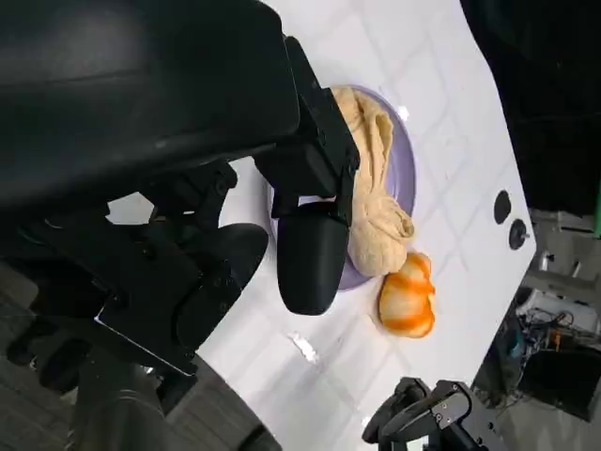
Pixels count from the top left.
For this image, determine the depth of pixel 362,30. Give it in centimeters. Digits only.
37.7

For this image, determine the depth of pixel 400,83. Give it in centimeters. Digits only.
42.4

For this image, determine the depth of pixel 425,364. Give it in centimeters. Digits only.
53.0

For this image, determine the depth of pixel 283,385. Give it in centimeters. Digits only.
36.4

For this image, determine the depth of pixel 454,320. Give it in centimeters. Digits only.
57.3

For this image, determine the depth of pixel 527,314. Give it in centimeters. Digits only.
176.2

